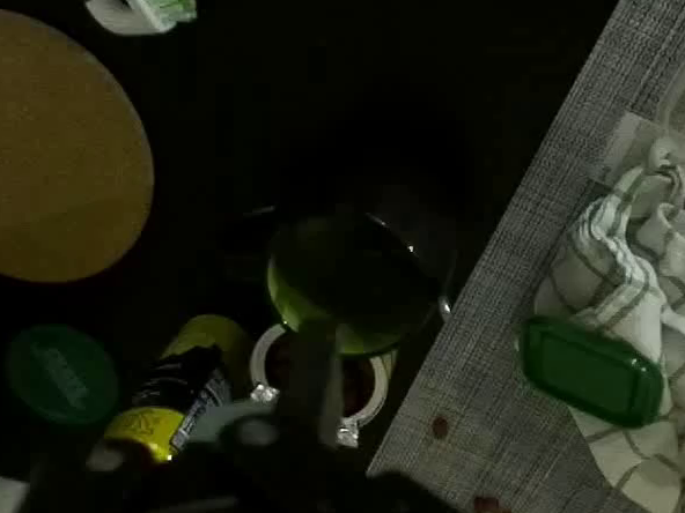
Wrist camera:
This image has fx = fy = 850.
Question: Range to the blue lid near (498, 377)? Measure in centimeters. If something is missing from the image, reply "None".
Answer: None

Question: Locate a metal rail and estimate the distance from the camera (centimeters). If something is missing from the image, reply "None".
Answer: None

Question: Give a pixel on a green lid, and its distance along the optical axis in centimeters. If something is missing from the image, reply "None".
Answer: (591, 370), 48.8 cm

